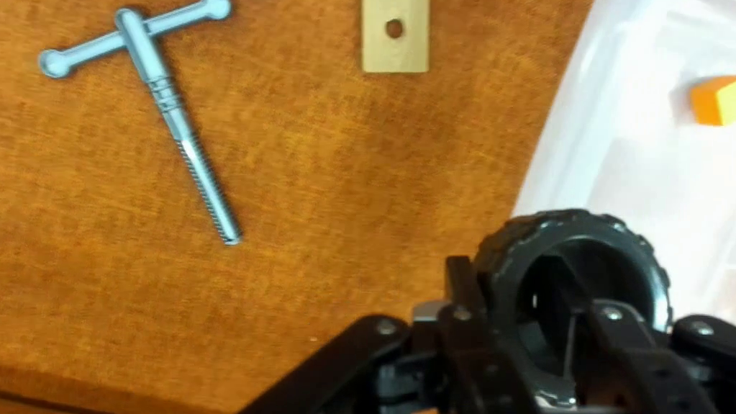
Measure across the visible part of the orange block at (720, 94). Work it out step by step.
True size ≈ 3.3 cm
Opposite edges: (718, 76), (725, 125)
Apparent size = √((725 - 718)² + (125 - 76)²) = 49 px
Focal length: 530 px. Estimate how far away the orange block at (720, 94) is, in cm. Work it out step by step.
Depth = focal length × true size / apparent size = 530 × 3.3 / 49 = 35.7 cm
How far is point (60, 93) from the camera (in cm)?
30.4
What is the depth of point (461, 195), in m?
0.355
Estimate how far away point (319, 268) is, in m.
0.355
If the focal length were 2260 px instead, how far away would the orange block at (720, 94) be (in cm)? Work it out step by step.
Depth = focal length × true size / apparent size = 2260 × 3.3 / 49 = 152.2 cm
